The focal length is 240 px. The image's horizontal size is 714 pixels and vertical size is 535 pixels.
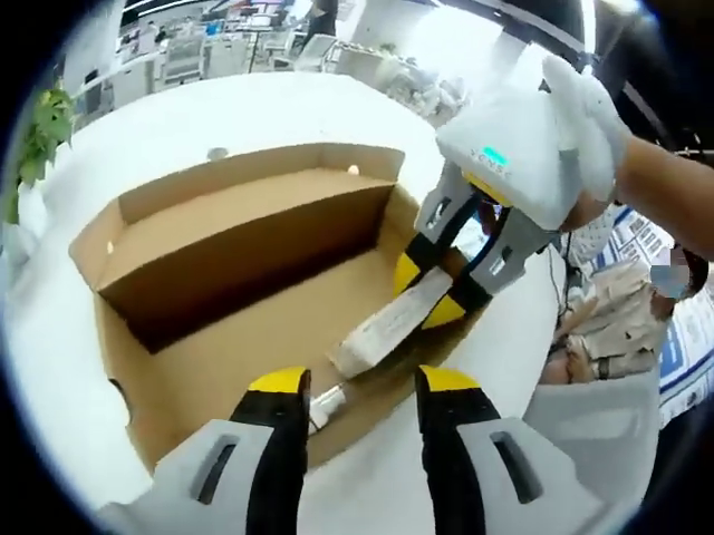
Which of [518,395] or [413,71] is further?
[413,71]

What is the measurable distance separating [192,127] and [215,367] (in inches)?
18.32

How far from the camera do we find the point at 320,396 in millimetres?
161

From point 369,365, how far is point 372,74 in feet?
13.555

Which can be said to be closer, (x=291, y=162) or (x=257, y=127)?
(x=291, y=162)

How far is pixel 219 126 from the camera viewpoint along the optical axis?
0.345 metres

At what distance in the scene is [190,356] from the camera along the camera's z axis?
155 millimetres

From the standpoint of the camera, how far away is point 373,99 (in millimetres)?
680

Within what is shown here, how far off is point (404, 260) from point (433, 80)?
4.159 m

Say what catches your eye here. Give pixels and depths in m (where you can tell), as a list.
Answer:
- tube (384, 326): 0.160 m
- box (223, 258): 0.159 m
- green plant (36, 134)

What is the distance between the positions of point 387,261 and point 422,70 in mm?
4297

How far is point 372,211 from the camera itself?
0.820ft

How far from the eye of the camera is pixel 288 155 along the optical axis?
0.956ft

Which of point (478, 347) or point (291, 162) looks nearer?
point (478, 347)

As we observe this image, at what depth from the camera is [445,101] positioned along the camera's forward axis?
9.081 feet

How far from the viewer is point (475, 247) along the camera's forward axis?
31.6 cm

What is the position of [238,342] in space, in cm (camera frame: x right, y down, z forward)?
(-11.5, 7.0, 18.1)

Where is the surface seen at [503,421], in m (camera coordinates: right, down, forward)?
(0.043, 0.049, 0.052)
